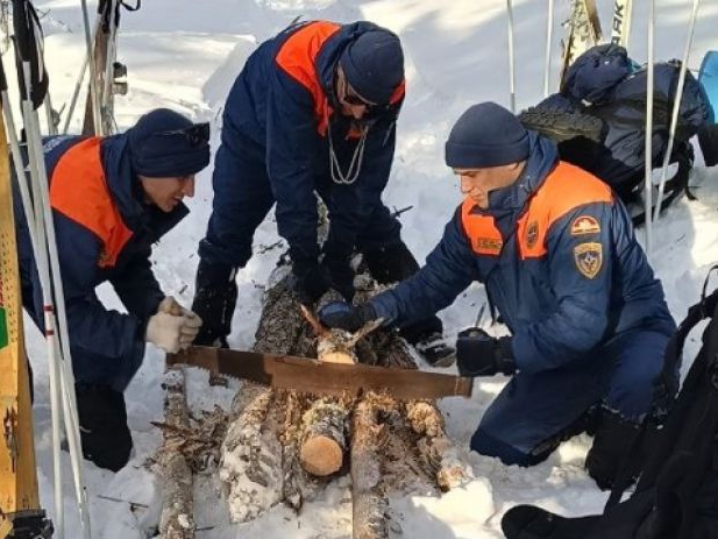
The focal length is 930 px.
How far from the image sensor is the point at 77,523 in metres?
3.16

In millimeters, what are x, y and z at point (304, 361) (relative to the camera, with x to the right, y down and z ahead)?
(-218, 366, 3687)

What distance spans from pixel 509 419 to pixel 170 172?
1644 millimetres

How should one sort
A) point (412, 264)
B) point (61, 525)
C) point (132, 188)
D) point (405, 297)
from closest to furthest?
point (61, 525) < point (132, 188) < point (405, 297) < point (412, 264)

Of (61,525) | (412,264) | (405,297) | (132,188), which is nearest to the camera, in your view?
(61,525)

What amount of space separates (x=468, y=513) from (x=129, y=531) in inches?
46.0

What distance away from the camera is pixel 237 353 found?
12.4 ft

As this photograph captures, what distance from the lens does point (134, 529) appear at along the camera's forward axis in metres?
3.17

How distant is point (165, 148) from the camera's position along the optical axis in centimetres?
311

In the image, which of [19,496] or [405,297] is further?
[405,297]

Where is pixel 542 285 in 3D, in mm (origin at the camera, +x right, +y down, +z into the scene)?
(719, 64, 3634)

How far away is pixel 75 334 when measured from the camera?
327cm

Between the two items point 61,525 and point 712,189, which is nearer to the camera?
point 61,525

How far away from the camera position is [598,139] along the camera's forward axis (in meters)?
5.13

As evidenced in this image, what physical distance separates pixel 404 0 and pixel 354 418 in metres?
9.34

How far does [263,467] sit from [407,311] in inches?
43.1

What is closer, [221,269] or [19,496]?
[19,496]

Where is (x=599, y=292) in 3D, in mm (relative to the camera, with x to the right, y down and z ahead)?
(884, 85, 3410)

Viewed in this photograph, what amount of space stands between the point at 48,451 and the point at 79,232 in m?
1.02

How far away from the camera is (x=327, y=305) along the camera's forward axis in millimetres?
3901

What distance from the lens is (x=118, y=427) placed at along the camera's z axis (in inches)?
141

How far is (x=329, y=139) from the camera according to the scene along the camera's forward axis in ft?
13.5

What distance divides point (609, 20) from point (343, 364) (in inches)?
265
